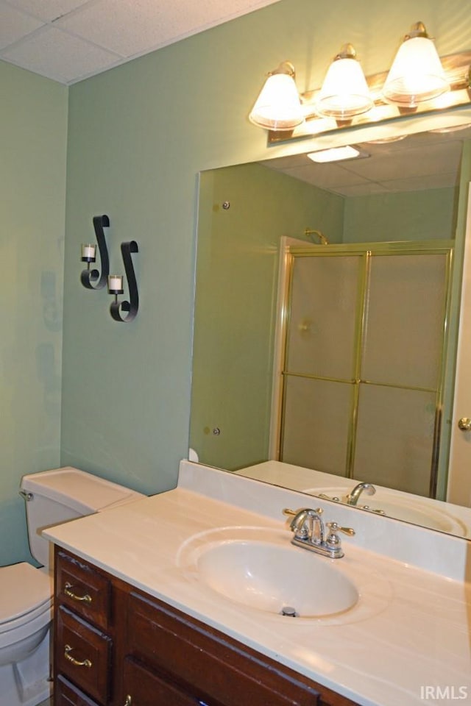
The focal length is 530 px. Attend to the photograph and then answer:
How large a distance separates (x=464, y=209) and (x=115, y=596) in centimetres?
121

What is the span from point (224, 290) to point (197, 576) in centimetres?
88

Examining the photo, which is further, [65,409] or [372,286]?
[65,409]

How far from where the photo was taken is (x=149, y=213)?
1.88m

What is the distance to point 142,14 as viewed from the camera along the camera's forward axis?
5.27 feet

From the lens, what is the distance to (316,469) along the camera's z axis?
4.91 feet

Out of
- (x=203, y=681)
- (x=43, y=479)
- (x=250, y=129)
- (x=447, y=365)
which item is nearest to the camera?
(x=203, y=681)

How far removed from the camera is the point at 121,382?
2000 mm

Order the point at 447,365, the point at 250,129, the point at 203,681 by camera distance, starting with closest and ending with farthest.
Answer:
the point at 203,681
the point at 447,365
the point at 250,129

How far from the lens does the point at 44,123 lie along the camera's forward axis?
2115mm

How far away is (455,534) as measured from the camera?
1.22 metres

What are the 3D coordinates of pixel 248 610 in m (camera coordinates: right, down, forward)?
(0.03, 0.51, 1.05)

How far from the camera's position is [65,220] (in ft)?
7.27

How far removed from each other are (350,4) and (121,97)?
940 mm

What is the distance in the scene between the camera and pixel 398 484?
4.41ft

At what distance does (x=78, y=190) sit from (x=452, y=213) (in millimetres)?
1503

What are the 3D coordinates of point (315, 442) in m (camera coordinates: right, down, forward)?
(0.23, 0.25, 1.51)

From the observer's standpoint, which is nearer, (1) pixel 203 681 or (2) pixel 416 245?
(1) pixel 203 681

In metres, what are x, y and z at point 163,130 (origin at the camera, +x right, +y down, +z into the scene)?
(-0.25, -0.77, 1.82)

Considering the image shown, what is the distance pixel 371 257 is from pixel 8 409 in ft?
5.00

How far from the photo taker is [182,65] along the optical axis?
1759mm

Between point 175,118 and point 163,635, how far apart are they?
1.54 m

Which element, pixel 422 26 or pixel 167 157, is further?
pixel 167 157
